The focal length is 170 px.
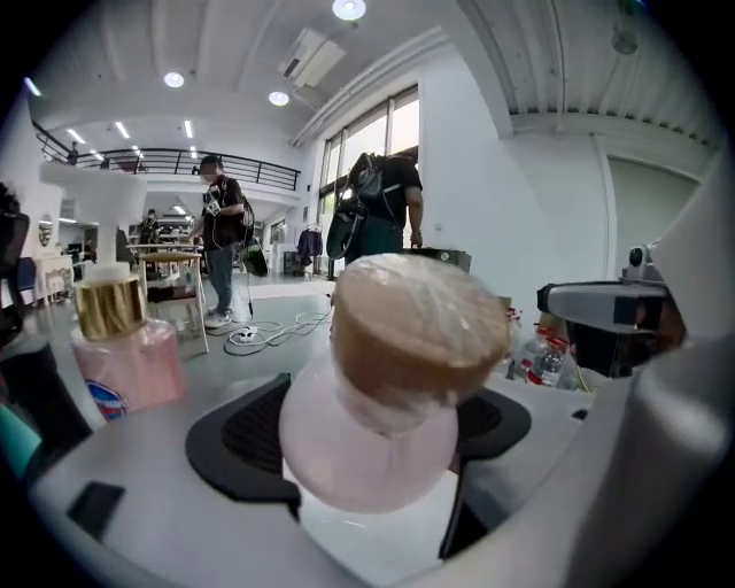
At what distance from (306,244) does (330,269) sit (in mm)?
1007

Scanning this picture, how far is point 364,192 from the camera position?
105.4cm

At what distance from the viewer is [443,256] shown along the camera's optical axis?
1.368m

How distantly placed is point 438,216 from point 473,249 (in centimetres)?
66.4

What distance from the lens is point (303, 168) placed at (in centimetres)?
525.3

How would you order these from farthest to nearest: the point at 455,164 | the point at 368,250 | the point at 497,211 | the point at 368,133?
the point at 368,133, the point at 455,164, the point at 497,211, the point at 368,250

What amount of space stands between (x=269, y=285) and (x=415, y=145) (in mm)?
4145

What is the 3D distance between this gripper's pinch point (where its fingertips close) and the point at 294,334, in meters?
1.528

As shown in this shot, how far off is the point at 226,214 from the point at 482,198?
266.4 cm

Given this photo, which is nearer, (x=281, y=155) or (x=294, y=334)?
(x=294, y=334)

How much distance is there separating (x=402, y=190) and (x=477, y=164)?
150.7cm

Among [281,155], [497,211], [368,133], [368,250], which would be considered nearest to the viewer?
[368,250]

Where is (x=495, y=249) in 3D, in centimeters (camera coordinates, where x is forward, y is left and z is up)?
(164.3, -146.0, 46.5)

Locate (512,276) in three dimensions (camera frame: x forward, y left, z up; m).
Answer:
(1.528, -1.590, 0.161)

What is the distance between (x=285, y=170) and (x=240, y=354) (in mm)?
6597

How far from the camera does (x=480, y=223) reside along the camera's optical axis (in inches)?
68.09

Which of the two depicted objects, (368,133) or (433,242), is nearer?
(433,242)

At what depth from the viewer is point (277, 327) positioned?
5.058 feet

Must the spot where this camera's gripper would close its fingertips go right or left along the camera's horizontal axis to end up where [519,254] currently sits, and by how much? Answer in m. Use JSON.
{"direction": "right", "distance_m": 1.639}

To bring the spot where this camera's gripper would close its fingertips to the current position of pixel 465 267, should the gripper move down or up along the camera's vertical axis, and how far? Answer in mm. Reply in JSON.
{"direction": "up", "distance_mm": 285}

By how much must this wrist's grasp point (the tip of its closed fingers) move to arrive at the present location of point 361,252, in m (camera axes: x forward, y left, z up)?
(1.025, 0.036, 0.315)

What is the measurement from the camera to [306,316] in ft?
6.362

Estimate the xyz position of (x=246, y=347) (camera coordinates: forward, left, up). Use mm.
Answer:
(1141, 914, -434)

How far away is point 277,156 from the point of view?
4.768 metres

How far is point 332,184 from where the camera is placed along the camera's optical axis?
4.631 m

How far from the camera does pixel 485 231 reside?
5.593 feet

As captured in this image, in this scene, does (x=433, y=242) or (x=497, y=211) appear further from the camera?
(x=433, y=242)
